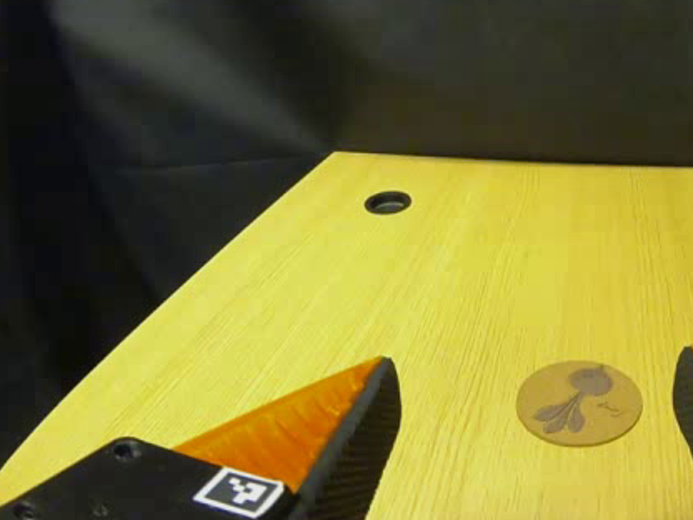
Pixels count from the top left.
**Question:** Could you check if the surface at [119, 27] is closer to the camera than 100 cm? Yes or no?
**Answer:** Yes.

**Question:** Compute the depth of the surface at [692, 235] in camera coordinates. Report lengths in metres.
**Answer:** 0.452 m.

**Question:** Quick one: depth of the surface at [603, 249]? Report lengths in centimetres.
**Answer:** 46.3 cm.

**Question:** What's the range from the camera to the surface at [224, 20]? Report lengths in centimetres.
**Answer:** 64.1 cm.

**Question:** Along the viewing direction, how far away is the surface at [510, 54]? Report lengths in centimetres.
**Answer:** 55.2 cm.

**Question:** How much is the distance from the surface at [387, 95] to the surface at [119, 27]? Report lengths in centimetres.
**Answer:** 43.1 cm.

